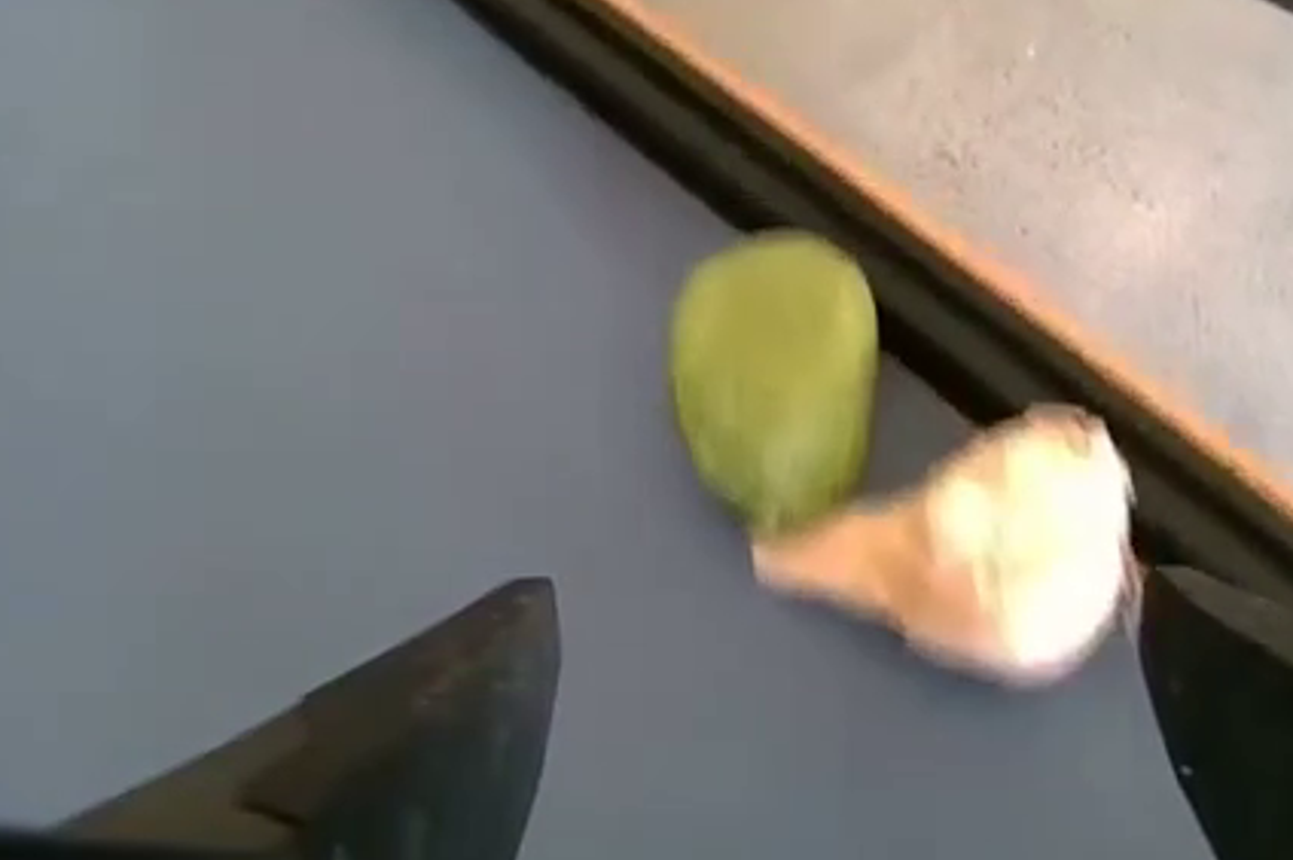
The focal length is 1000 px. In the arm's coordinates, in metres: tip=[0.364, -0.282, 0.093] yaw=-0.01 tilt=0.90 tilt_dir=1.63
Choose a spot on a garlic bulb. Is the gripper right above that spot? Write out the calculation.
Garlic bulb: at (992, 547)
Going straight down, the gripper lands at: (839, 806)
Offset right in the picture ≈ 0.029 m
Offset up in the picture ≈ 0.035 m
Picture right, in the arm's axes = (cos(yaw), sin(yaw)) = (cos(-0.01), sin(-0.01)) = (1.000, -0.010)
Picture up, in the arm's axes = (-sin(yaw), cos(yaw)) = (0.010, 1.000)
Move = offset right · picture right + offset up · picture up = 0.029 · (1.000, -0.010) + 0.035 · (0.010, 1.000) = (0.029, 0.035) m
Goal = tip + move = (0.364, -0.282) + (0.029, 0.035) = (0.393, -0.247) m
Distance to move = √(0.029² + 0.035²) = 0.045 m
Lined up (within 0.02 m)? 0.045 ≥ 0.02, so no
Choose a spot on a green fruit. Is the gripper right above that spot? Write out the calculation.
Green fruit: at (779, 373)
Going straight down, the gripper lands at: (839, 806)
Offset right in the picture ≈ -0.009 m
Offset up in the picture ≈ 0.075 m
Picture right, in the arm's axes = (cos(yaw), sin(yaw)) = (cos(-0.01), sin(-0.01)) = (1.000, -0.010)
Picture up, in the arm's axes = (-sin(yaw), cos(yaw)) = (0.010, 1.000)
Move = offset right · picture right + offset up · picture up = -0.009 · (1.000, -0.010) + 0.075 · (0.010, 1.000) = (-0.008, 0.075) m
Goal = tip + move = (0.364, -0.282) + (-0.008, 0.075) = (0.356, -0.207) m
Distance to move = √((-0.008)² + 0.075²) = 0.075 m
Lined up (within 0.02 m)? 0.075 ≥ 0.02, so no
